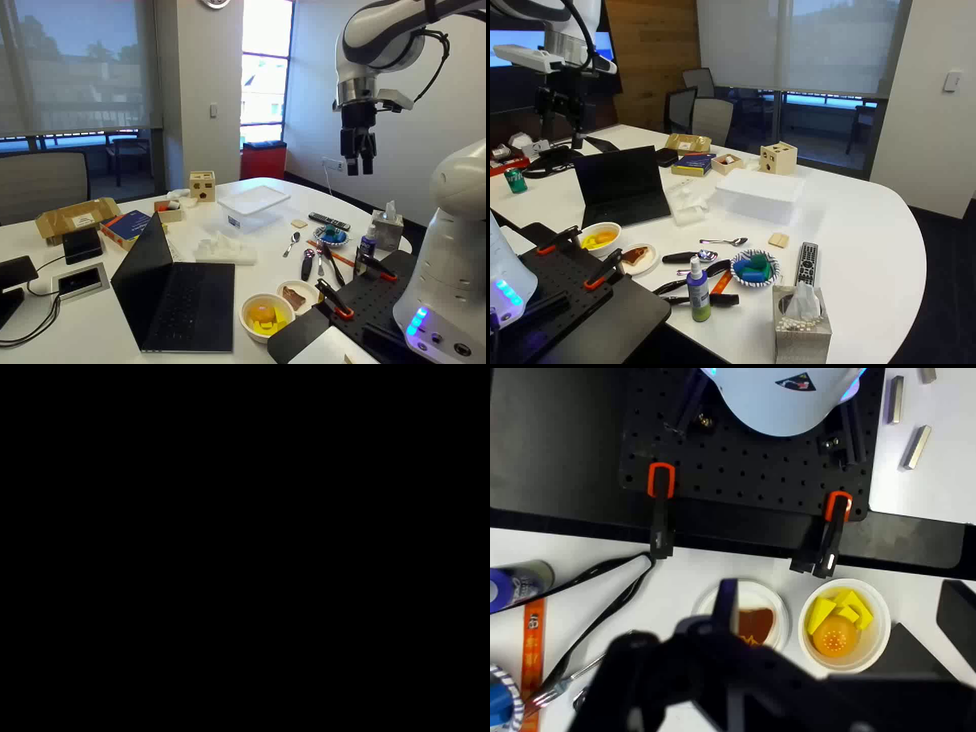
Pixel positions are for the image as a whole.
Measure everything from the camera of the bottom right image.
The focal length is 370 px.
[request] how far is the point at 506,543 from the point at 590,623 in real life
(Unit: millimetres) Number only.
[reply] 157
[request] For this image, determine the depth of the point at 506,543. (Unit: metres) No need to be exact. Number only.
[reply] 0.54
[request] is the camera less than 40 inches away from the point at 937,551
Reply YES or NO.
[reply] YES
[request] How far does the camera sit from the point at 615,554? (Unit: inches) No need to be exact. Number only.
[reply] 22
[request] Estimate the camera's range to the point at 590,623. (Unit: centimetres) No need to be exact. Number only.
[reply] 55
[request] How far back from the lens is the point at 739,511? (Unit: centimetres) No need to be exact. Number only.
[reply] 53
